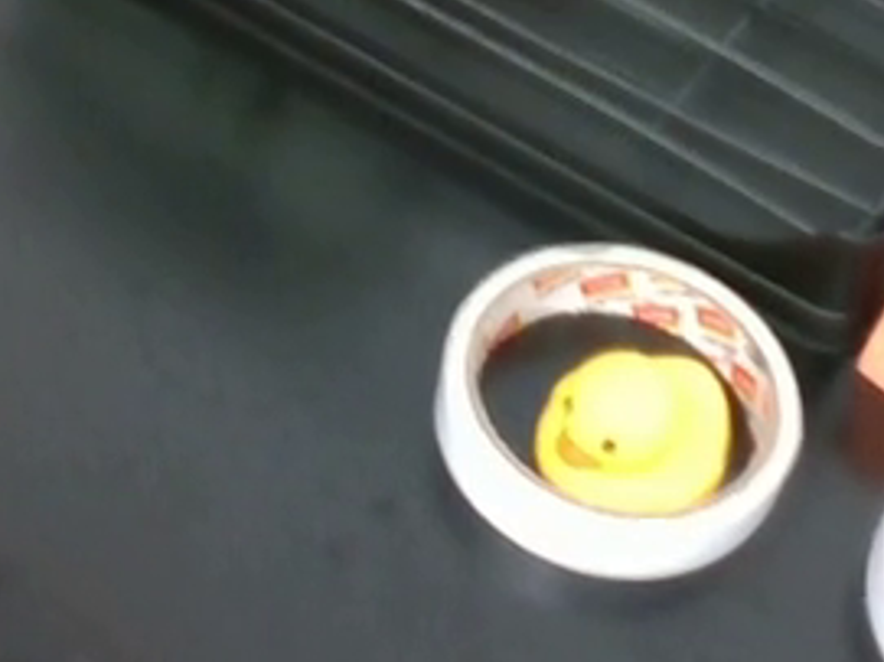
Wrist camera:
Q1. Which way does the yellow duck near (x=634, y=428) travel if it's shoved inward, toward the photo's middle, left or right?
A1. left

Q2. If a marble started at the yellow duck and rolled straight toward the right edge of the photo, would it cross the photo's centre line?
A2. no

